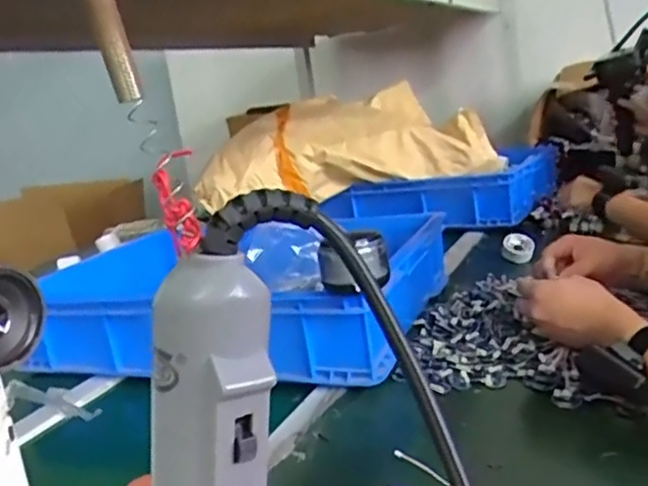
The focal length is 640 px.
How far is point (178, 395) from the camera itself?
0.171 meters

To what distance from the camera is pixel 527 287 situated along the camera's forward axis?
0.718 meters

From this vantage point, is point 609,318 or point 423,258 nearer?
point 609,318

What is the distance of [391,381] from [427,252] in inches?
9.50

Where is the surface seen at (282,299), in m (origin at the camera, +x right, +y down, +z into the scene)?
(-0.048, 0.066, 0.745)

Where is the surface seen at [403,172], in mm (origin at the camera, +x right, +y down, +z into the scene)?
(180, -158, 1439)

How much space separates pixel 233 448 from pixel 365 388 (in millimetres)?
598

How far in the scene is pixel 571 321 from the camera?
0.698 metres

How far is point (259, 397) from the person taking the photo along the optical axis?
0.571ft

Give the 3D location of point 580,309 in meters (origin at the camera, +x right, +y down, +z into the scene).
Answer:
(0.279, 0.072, 0.693)

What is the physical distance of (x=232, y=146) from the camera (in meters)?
1.398

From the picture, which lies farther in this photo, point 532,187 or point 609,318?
point 532,187

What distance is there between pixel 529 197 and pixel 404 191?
28.7 centimetres

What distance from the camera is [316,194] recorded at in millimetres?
1499

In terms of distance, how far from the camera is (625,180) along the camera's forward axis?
1221 mm

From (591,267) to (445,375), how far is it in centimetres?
25.8

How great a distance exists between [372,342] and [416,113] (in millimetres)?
931

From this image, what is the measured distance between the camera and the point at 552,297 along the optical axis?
0.705m

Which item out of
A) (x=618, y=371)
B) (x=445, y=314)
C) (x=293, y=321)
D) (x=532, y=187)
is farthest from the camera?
(x=532, y=187)

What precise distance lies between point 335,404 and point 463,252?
63.3 centimetres

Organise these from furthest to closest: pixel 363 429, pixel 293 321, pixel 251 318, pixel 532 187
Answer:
pixel 532 187 > pixel 293 321 > pixel 363 429 > pixel 251 318

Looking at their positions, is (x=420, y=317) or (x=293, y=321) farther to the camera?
(x=420, y=317)

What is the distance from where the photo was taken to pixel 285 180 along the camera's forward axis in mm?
1424
